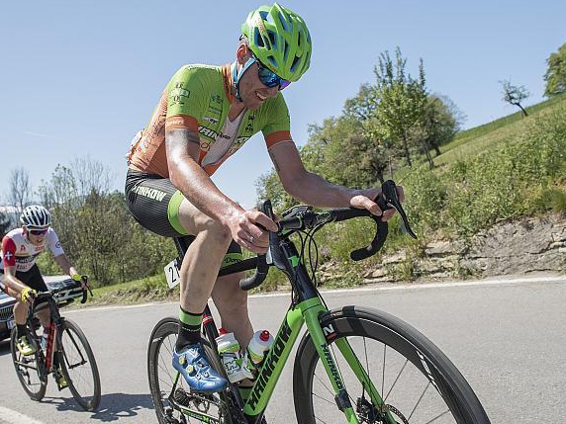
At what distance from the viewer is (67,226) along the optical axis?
27512 millimetres

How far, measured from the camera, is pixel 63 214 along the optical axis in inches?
1094

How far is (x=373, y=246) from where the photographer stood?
2092 millimetres

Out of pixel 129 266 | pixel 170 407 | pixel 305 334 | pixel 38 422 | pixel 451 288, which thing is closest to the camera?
pixel 305 334

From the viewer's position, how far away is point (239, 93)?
2740mm

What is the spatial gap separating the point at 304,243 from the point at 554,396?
2.20 m

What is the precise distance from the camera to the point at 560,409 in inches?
122

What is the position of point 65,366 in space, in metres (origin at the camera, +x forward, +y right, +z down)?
(5.35, -2.24, 1.60)

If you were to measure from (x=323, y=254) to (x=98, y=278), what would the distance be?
67.8 ft

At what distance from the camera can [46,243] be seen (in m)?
6.36

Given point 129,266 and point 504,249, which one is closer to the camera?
point 504,249

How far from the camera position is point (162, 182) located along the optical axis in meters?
2.84

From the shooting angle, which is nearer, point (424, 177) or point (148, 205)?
point (148, 205)

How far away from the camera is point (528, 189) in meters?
7.36

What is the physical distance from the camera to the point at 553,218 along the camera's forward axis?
21.9 ft

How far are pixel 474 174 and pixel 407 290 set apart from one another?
3.65 m

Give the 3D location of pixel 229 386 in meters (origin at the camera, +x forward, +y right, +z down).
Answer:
(2.55, -0.27, 0.86)

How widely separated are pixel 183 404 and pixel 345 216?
170cm

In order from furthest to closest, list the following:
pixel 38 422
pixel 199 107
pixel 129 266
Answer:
pixel 129 266 > pixel 38 422 > pixel 199 107

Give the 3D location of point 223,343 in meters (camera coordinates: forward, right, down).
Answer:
(2.64, -0.31, 0.67)

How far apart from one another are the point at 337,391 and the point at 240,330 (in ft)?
2.86

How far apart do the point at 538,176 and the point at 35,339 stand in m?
7.10

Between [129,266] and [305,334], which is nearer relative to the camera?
[305,334]
